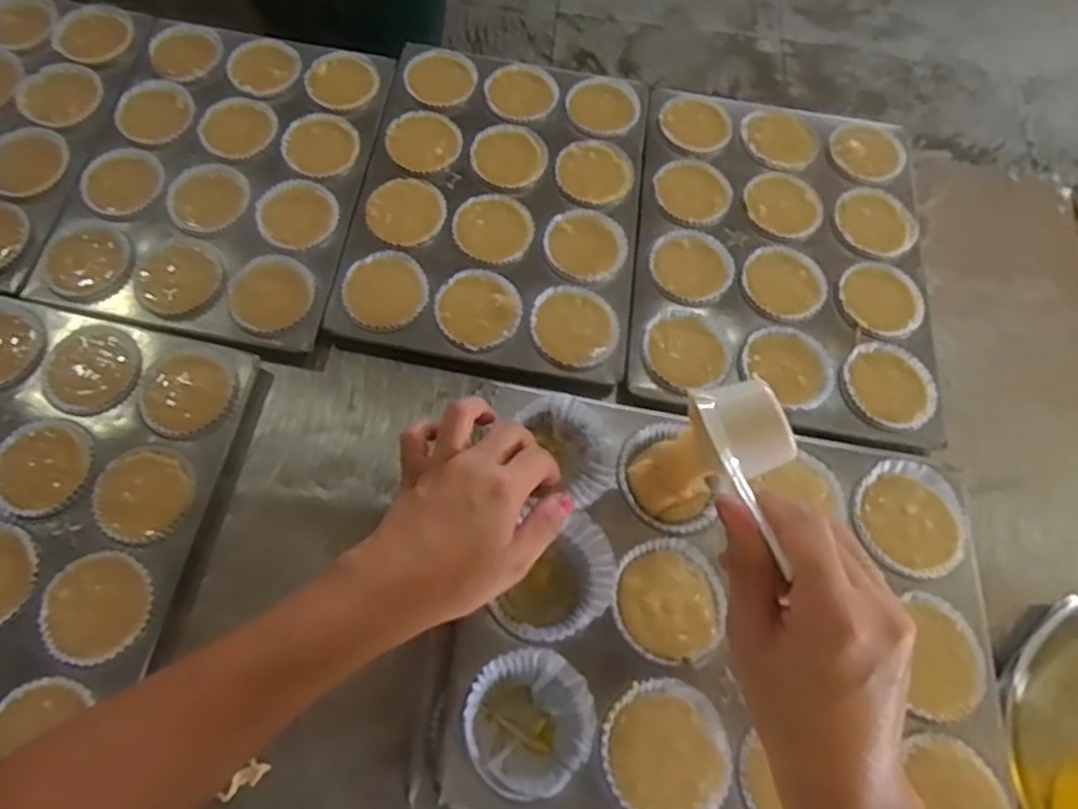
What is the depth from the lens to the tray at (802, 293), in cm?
63.7
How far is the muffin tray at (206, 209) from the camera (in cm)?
65.5
